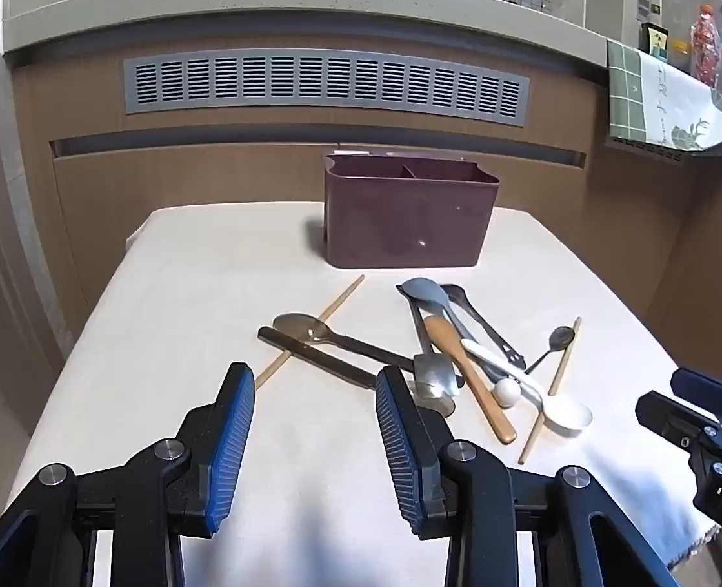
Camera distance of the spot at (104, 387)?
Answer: 249 millimeters
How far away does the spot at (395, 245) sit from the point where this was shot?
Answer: 416 millimeters
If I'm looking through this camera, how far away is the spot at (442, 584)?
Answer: 169 millimeters
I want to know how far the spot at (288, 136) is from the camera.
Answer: 508 millimeters
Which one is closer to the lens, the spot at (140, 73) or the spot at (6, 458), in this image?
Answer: the spot at (140, 73)
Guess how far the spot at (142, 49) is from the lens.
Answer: 391 millimeters
